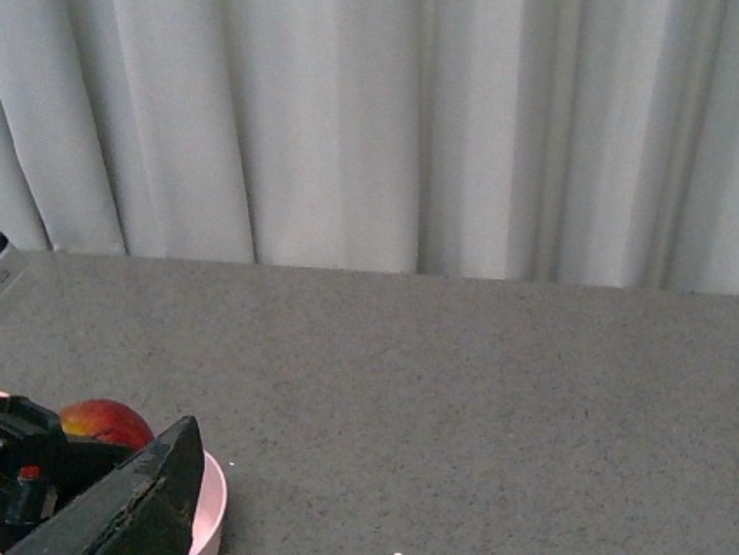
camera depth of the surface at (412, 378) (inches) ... 22.7
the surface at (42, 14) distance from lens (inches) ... 25.0
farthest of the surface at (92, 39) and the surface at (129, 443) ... surface at (92, 39)
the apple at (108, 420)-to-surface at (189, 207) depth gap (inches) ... 12.8
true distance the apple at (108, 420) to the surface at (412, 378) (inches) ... 10.1
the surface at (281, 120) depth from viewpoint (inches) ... 26.2
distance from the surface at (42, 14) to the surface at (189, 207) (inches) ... 8.5
